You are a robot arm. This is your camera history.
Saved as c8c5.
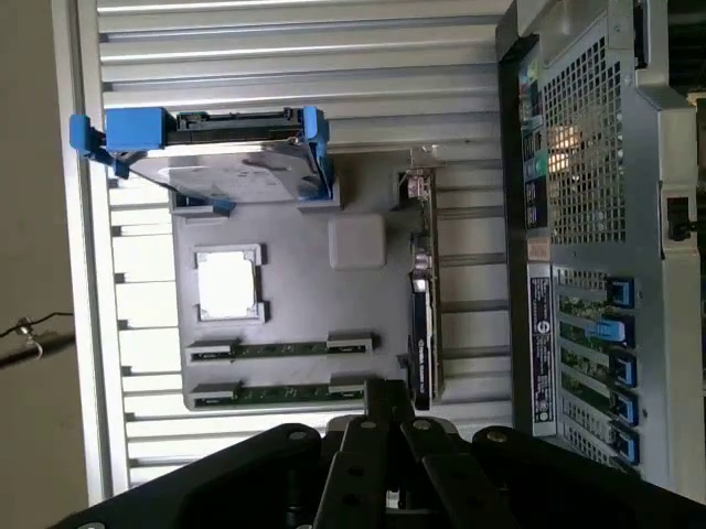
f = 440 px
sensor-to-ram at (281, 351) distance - 357mm
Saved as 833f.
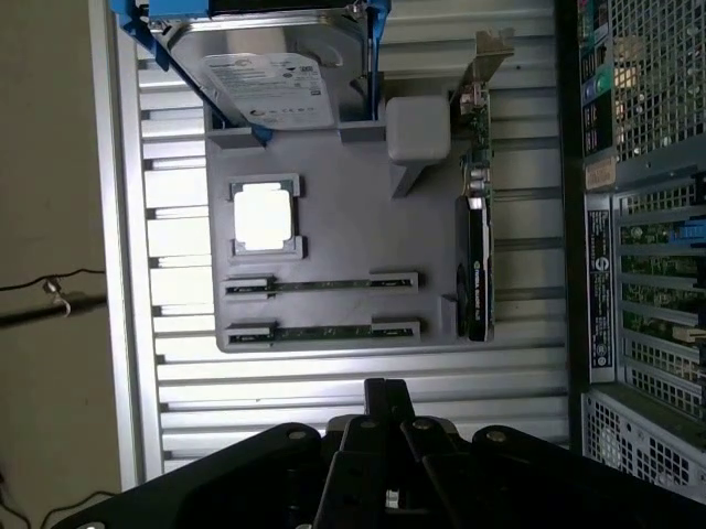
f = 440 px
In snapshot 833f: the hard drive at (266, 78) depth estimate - 242mm
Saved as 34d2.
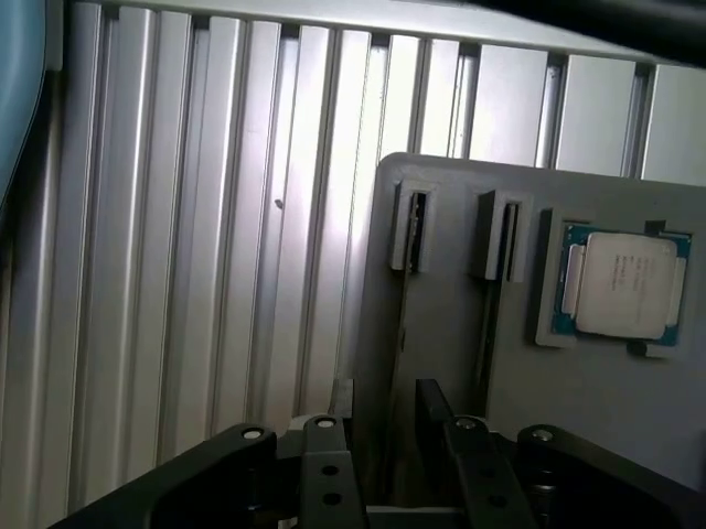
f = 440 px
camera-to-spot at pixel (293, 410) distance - 202mm
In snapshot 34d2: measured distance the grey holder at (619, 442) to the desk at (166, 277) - 219mm
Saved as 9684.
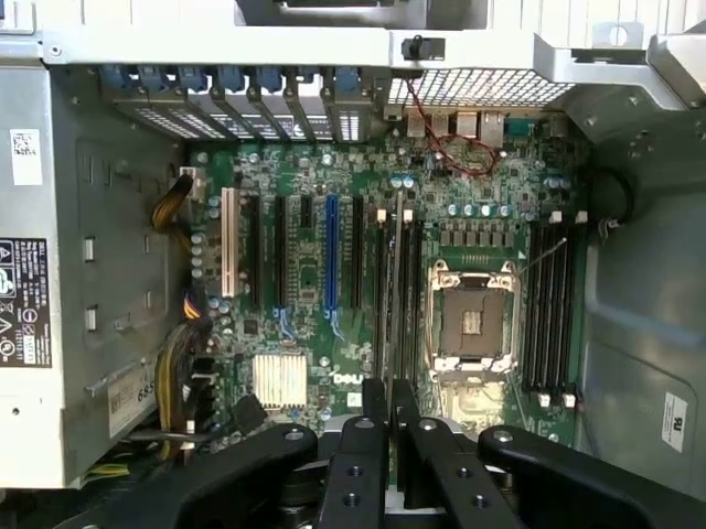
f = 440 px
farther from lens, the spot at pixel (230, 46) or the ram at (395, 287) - The ram at (395, 287)
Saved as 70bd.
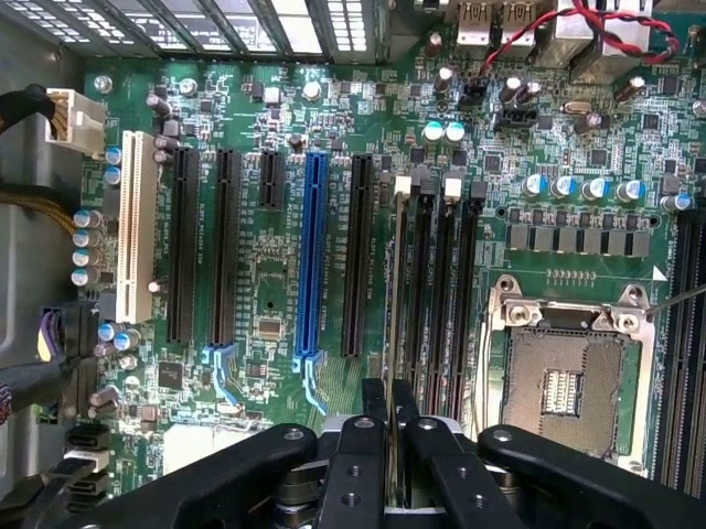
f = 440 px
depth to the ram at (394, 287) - 193mm
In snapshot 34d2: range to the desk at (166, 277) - 198mm
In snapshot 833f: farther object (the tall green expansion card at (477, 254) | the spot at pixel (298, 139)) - The spot at pixel (298, 139)
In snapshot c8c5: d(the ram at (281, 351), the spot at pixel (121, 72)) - 271mm
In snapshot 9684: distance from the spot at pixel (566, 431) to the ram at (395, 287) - 192mm
